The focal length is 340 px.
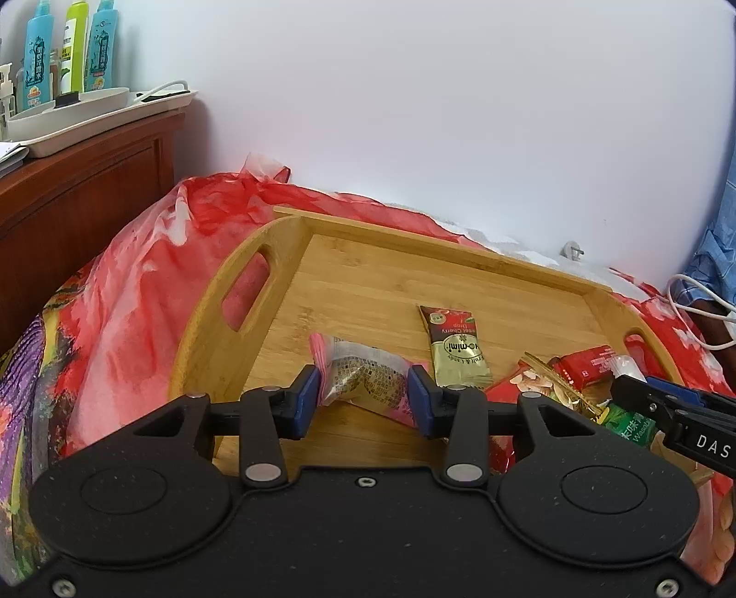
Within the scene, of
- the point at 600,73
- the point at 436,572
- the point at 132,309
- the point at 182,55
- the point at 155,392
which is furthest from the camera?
the point at 182,55

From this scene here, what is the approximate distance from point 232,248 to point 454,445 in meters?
0.27

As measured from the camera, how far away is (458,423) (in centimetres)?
8.0

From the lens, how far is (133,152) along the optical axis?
303 millimetres

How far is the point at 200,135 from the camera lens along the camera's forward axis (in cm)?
46.0

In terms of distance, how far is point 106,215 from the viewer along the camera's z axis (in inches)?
11.44

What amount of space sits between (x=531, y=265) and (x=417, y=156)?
23.7 cm

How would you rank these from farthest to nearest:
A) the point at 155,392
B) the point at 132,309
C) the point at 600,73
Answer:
the point at 600,73
the point at 132,309
the point at 155,392

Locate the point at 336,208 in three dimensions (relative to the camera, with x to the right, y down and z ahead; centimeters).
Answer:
(-3.4, -9.3, 38.7)

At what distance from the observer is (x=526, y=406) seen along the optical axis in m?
0.09

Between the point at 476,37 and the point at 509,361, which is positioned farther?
the point at 476,37

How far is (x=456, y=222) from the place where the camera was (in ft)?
1.67

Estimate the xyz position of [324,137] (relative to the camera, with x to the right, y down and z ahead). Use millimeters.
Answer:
(-59, -218, 457)

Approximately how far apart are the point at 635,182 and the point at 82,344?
71.7 centimetres

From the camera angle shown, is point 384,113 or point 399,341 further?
point 384,113

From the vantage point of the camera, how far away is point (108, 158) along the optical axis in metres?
0.26

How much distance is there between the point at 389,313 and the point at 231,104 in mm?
411

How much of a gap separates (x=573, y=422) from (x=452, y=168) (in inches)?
17.64

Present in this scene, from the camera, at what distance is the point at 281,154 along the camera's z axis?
1.559ft

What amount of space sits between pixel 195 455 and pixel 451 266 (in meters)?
0.28

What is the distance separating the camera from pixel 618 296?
37.3cm

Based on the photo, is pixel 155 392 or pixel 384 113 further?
pixel 384 113

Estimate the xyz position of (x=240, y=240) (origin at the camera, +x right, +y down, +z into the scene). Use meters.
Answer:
(-0.114, -0.045, 0.298)
